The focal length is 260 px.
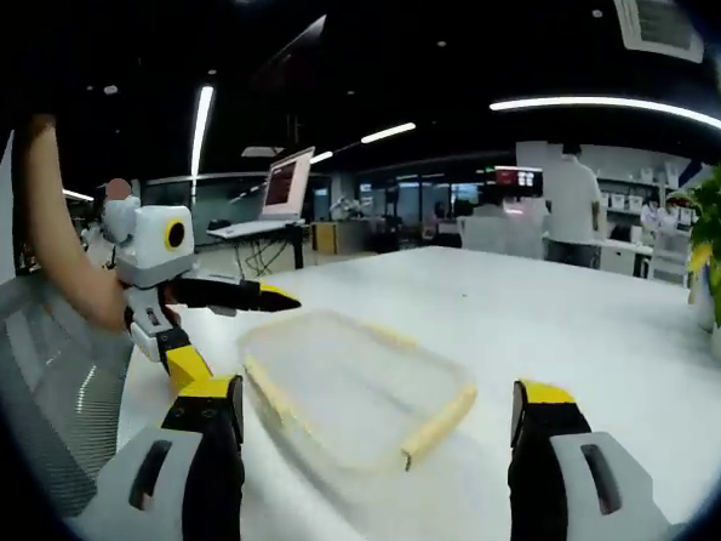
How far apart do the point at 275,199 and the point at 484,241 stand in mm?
1080

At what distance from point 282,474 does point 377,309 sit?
13.17 inches

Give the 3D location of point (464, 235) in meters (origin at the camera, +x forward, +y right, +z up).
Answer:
(1.364, 0.588, 0.196)

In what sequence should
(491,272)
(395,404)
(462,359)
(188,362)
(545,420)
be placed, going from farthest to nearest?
1. (491,272)
2. (462,359)
3. (395,404)
4. (188,362)
5. (545,420)

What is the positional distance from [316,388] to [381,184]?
568.3cm

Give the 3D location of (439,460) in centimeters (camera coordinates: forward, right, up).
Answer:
(14.2, 5.5, -13.8)

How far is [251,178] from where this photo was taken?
5430 millimetres

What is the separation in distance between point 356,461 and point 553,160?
19.105 ft

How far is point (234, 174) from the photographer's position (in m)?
5.329

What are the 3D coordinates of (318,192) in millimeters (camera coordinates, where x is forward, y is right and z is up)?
(5773, -1000, 1825)

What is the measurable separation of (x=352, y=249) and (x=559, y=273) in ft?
16.161

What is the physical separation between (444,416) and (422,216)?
548.3 centimetres

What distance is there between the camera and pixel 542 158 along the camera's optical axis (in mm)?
3952

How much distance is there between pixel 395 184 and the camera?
212.80 inches

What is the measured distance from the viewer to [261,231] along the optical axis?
694mm

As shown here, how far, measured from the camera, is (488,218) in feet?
4.219

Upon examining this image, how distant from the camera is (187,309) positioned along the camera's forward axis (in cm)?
44.8

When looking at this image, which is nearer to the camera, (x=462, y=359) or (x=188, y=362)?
(x=188, y=362)

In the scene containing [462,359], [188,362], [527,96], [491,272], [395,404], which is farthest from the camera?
[527,96]

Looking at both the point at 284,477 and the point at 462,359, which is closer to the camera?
the point at 284,477

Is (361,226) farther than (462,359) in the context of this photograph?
Yes

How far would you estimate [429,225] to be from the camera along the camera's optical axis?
5.101 metres

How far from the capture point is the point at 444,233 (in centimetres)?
479.9
